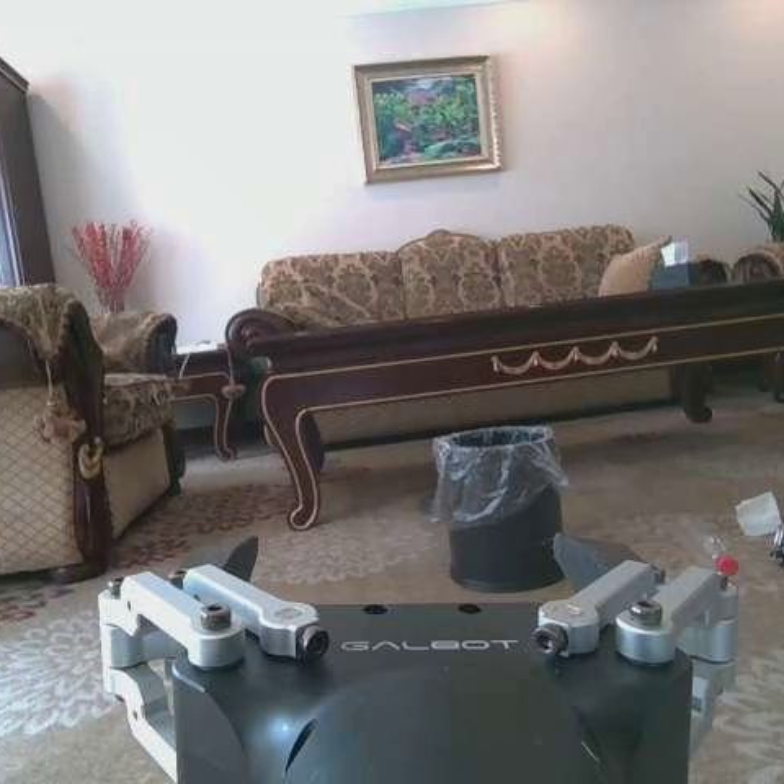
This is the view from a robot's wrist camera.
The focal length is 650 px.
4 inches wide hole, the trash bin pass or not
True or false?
false

